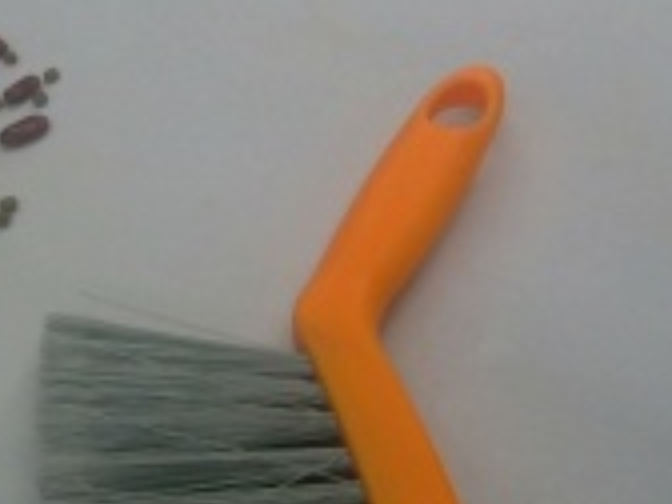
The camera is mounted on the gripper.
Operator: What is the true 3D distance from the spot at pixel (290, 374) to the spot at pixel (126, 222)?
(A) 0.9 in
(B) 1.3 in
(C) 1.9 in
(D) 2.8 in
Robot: (D) 2.8 in
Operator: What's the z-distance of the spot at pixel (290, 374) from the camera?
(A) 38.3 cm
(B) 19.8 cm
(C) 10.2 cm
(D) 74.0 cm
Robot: (B) 19.8 cm
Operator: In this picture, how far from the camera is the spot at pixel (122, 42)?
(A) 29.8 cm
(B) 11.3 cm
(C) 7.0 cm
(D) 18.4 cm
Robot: (A) 29.8 cm
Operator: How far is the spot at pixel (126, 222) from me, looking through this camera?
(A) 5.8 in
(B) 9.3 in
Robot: (B) 9.3 in
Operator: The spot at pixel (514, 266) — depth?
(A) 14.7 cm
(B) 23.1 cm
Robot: (B) 23.1 cm
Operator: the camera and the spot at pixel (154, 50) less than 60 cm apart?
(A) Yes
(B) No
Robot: (A) Yes
